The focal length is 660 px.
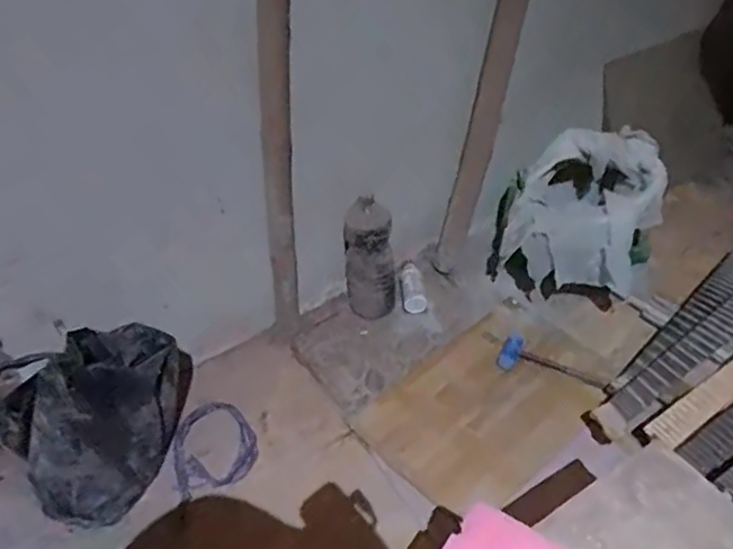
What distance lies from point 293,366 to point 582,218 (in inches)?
25.65

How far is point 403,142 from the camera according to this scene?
1.402 m

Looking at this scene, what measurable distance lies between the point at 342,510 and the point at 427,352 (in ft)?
1.204

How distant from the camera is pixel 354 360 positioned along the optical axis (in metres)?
1.364

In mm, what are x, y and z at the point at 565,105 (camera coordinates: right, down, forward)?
(473, -402, 1558)

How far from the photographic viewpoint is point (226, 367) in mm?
1369

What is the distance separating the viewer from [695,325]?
127.1cm

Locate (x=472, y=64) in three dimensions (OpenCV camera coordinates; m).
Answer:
(0.217, -0.430, 1.345)

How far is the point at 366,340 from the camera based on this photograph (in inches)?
54.85

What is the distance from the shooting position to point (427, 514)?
1.120m

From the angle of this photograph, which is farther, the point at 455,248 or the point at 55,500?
the point at 455,248

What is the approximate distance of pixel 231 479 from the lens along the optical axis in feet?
3.875

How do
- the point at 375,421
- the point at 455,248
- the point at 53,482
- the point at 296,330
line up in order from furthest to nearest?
the point at 455,248
the point at 296,330
the point at 375,421
the point at 53,482

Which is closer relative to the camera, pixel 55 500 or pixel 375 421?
pixel 55 500

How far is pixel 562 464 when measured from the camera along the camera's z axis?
3.813ft

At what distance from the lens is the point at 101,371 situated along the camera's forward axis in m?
1.044

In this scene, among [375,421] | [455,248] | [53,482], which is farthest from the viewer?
[455,248]

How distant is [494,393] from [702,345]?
15.66 inches

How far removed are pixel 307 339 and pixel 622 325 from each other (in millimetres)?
673

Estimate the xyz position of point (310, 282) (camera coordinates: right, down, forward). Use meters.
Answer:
(-0.127, 0.019, 1.480)

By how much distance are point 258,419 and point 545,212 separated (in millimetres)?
689

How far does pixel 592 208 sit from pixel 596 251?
9.1 centimetres
